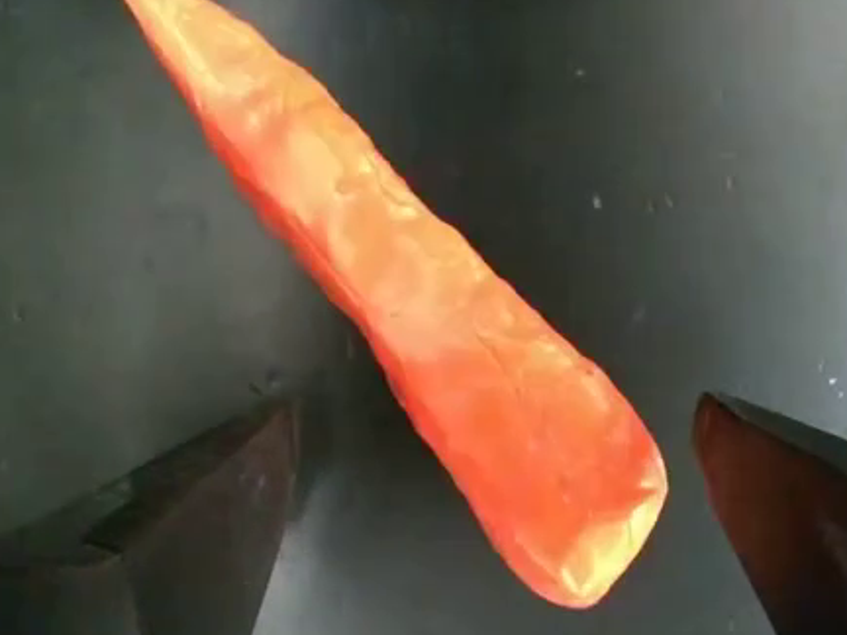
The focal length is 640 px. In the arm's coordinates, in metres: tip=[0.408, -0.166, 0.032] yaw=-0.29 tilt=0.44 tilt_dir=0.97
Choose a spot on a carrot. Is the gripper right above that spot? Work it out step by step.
Carrot: pixel (397, 310)
Going straight down, the gripper lands at: (509, 419)
Offset right in the image ≈ -0.019 m
Offset up in the image ≈ 0.019 m
Image right, in the arm's axes = (cos(yaw), sin(yaw)) = (cos(-0.29), sin(-0.29)) = (0.958, -0.286)
Image up, in the arm's axes = (-sin(yaw), cos(yaw)) = (0.286, 0.958)
Move = offset right * image right + offset up * image up = -0.019 * (0.958, -0.286) + 0.019 * (0.286, 0.958) = (-0.013, 0.024) m
Goal = tip + move = (0.408, -0.166) + (-0.013, 0.024) = (0.395, -0.142) m
Length of the move = sqrt((-0.013)^2 + 0.024^2) = 0.027 m
Lined up (within 0.02 m)? 0.027 >= 0.02, so no
